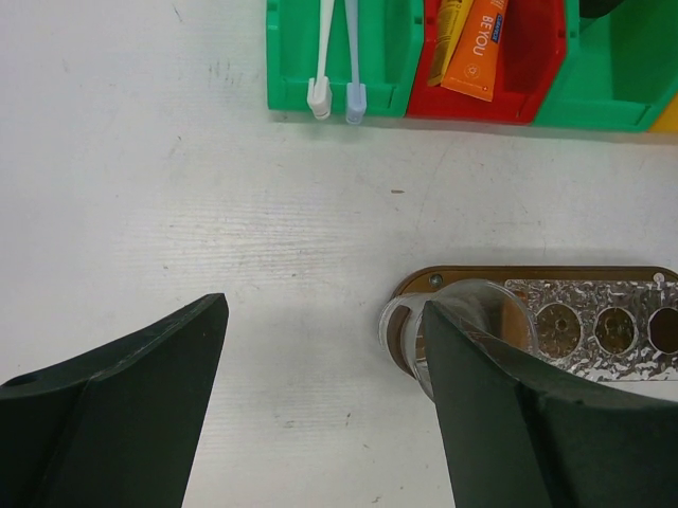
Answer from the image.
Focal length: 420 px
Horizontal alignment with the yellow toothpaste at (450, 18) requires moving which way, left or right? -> right
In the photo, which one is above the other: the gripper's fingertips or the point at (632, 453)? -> the gripper's fingertips
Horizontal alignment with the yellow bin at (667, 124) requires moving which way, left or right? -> right
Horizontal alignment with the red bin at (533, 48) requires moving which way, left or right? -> right
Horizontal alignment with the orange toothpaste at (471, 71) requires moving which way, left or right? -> right
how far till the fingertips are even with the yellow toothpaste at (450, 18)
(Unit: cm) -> 32.1 centimetres
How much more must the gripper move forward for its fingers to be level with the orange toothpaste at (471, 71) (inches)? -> 10.7 inches
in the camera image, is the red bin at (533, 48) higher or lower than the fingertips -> higher
